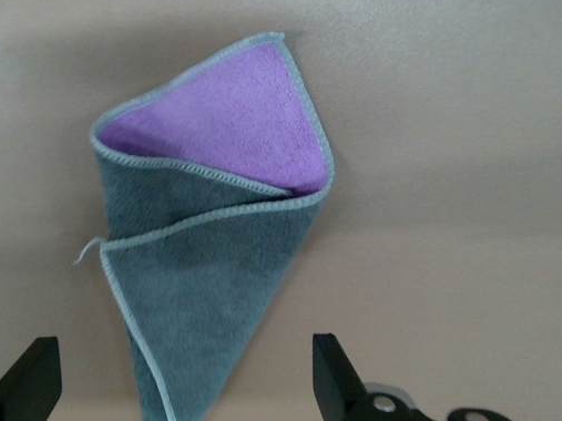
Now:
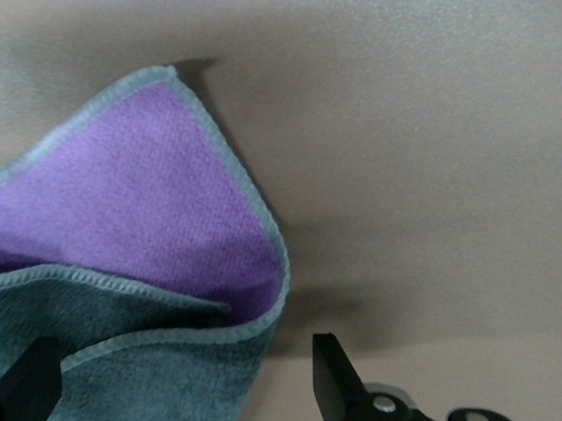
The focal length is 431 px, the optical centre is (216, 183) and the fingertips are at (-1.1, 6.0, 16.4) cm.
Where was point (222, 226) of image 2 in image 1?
[292, 139]
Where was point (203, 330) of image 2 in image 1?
[277, 202]
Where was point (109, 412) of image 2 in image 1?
[196, 266]
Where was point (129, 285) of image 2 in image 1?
[225, 175]
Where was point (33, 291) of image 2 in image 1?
[162, 175]
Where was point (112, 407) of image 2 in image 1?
[199, 262]
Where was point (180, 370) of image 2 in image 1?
[255, 232]
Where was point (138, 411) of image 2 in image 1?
[216, 266]
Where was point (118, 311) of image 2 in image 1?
[214, 194]
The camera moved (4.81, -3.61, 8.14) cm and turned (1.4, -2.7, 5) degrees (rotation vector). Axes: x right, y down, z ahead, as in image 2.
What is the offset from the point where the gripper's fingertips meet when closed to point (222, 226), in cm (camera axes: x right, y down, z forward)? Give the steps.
Match in image 1: (292, 139)
Lens distortion: small
Without the rotation = (292, 139) rotated by (-1.4, 2.7, -5) degrees = (309, 142)
Shift in x = 309 - 222 = 87 px
Pixels from centre = 309 - 216 = 93 px
Depth = (focal length * move right - pixels from centre * move ahead) / shift = (431 * 4.81 - 93 * 8.14) / 87 = (2073.11 - 757.02) / 87 = 1316.09 / 87 = 15.1 cm
Right of the camera = (x - centre x) * depth / focal length = (222 - 216) * 15.1 / 431 = 0.2 cm
Down from the camera = (y - centre y) * depth / focal length = (226 - 183) * 15.1 / 431 = 1.5 cm
Offset = (right, down, depth) - fingertips = (0.2, 1.5, 15.1) - (-1.1, 6.0, 16.4) = (1.3, -4.5, -1.3) cm
Between the fingers? no
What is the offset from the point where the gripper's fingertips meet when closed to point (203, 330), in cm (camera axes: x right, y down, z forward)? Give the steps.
Match in image 1: (277, 202)
Lens distortion: small
Without the rotation = (277, 202) rotated by (-1.4, 2.7, -5) degrees = (300, 206)
Shift in y = 206 - 330 = -124 px
Pixels from centre = 206 - 183 = 23 px
Depth = (focal length * move down - pixels from centre * move ahead) / shift = (431 * (-3.61) - 23 * 8.14) / (-124) = (-1555.91 - 187.22) / (-124) = -1743.13 / (-124) = 14.1 cm
Right of the camera = (x - centre x) * depth / focal length = (203 - 216) * 14.1 / 431 = -0.4 cm
Down from the camera = (y - centre y) * depth / focal length = (330 - 183) * 14.1 / 431 = 4.8 cm
Offset = (right, down, depth) - fingertips = (-0.4, 4.8, 14.1) - (-1.1, 6.0, 16.4) = (0.7, -1.2, -2.3) cm
Between the fingers? maybe
